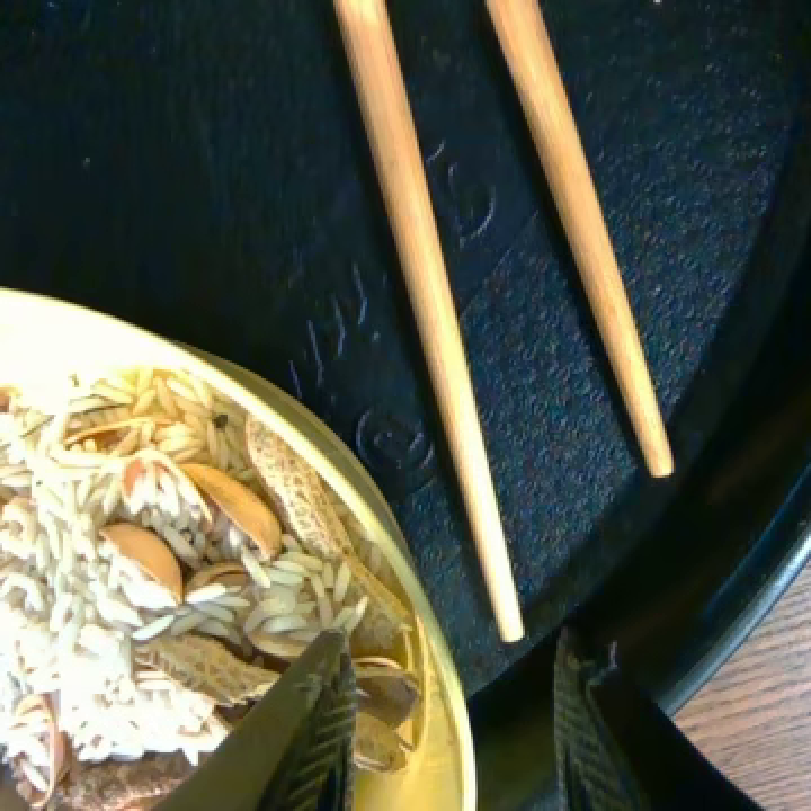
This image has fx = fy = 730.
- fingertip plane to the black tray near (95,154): 6 cm
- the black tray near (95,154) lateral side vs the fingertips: left
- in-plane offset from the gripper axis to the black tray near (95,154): left by 6 cm, then up by 6 cm
